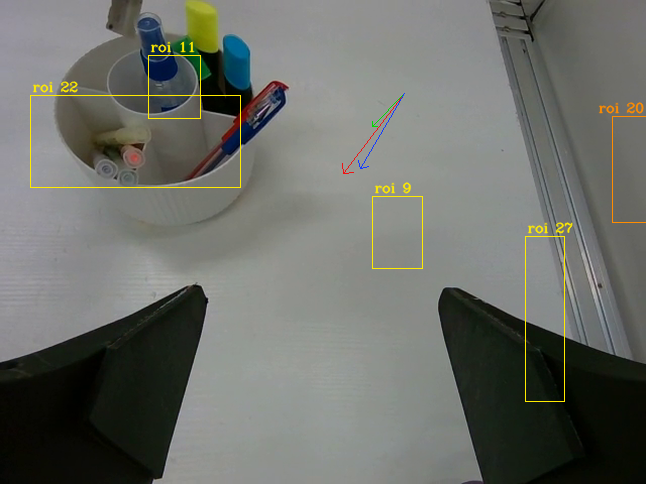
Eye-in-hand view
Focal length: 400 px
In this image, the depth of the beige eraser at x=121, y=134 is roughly 28.1 cm.
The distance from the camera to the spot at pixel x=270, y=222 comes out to 38.3 cm.
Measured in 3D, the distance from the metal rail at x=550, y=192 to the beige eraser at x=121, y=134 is 44.9 cm.
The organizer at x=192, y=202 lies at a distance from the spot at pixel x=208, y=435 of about 18.3 cm.
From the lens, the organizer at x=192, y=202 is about 31.1 cm away.
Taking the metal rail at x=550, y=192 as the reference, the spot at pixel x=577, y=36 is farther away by 8.7 cm.
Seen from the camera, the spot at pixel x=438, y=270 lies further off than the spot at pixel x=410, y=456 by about 6.7 cm.
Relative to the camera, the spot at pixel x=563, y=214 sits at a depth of 45.4 cm.
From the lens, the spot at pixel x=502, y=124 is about 48.0 cm away.
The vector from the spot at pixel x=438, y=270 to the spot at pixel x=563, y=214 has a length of 18.5 cm.
